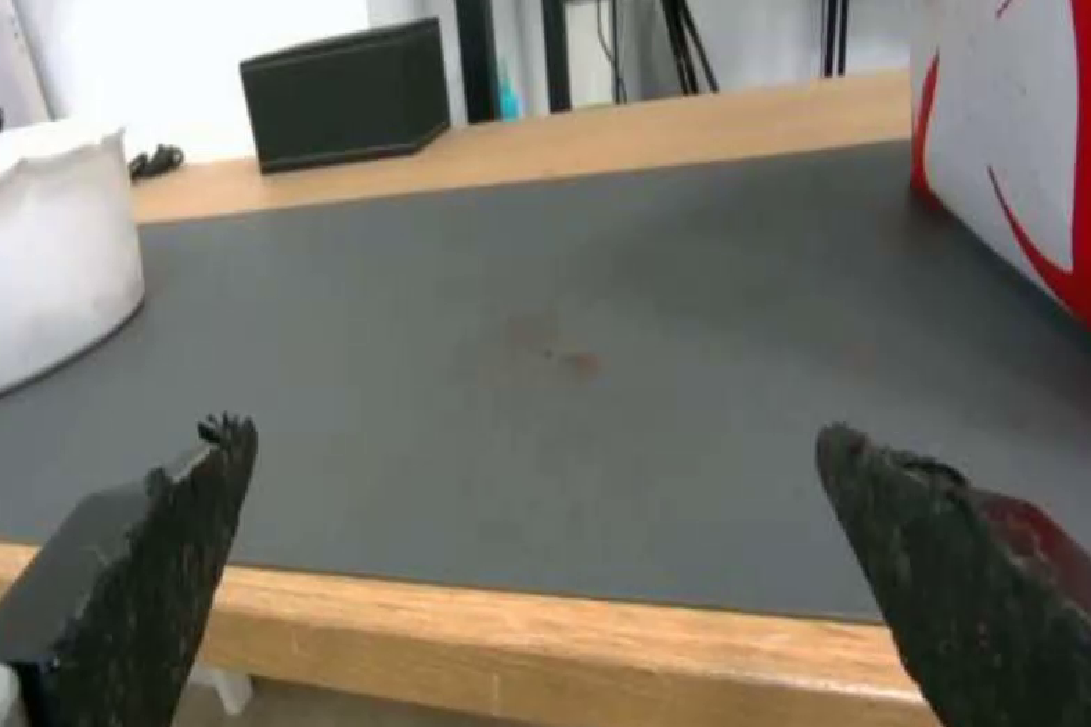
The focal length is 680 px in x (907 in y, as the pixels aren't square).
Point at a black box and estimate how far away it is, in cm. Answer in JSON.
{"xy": [360, 94], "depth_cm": 73.3}
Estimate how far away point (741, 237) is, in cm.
39.7
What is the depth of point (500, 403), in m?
0.307
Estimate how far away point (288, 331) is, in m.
0.413
